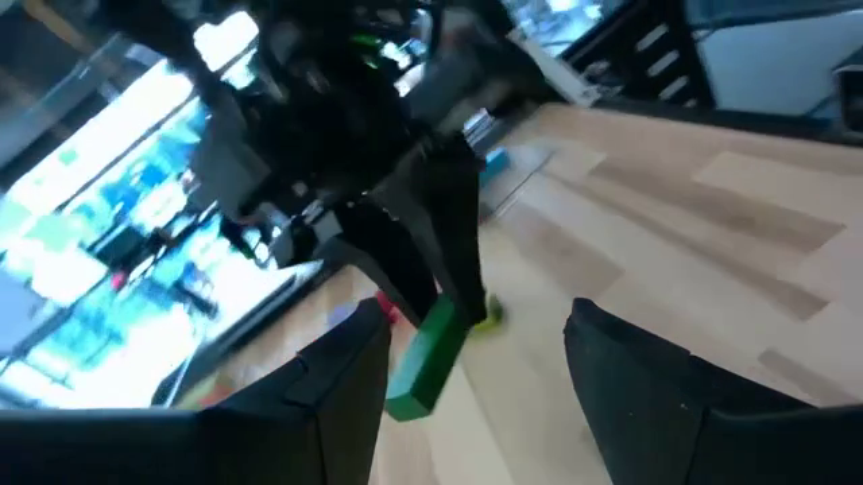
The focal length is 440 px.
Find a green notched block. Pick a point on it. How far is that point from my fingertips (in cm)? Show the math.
Where the fingertips would meet: pixel (476, 323), depth ~ 11.0 cm
Green notched block: pixel (421, 375), depth ~ 18.5 cm
Ahead = object depth - fingertip depth = 18.5 - 11.0 = 7.5 cm
Right of the fingertips ~ -1.6 cm
Down from the fingertips ~ 3.5 cm
Total distance = sqrt(ahead**2 + right**2 + down**2) = sqrt(7.5**2 + (-1.6)**2 + 3.5**2) = 8.4 cm
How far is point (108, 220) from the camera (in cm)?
362.4
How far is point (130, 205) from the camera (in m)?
3.62
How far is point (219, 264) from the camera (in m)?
3.77
